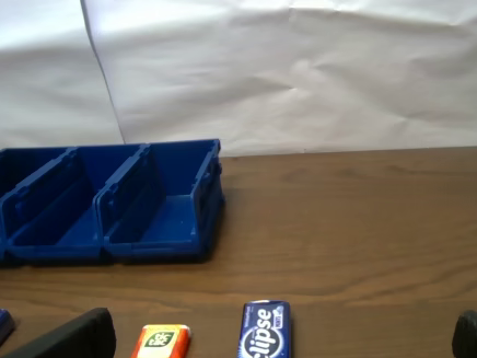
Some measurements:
(1) Sideways distance, fingertips to the blue tray at 115,200?
[A] 18.1 centimetres right
[B] 18.1 centimetres left
Solution: B
(2) Tell me the along-axis distance from the gripper's tips to the blue tray at 115,200.
[A] 50.3 centimetres
[B] 103.1 centimetres
[C] 211.4 centimetres
[D] 24.5 centimetres
Solution: D
